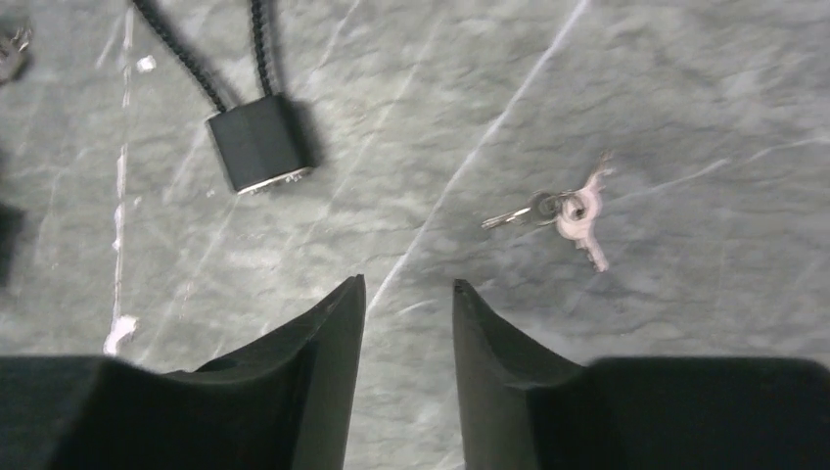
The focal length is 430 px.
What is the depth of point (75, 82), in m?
0.187
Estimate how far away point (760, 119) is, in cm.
16.5
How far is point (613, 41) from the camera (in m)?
0.165
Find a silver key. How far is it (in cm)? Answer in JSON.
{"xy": [583, 203], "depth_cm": 17.8}
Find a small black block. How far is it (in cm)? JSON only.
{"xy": [257, 129], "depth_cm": 16.6}
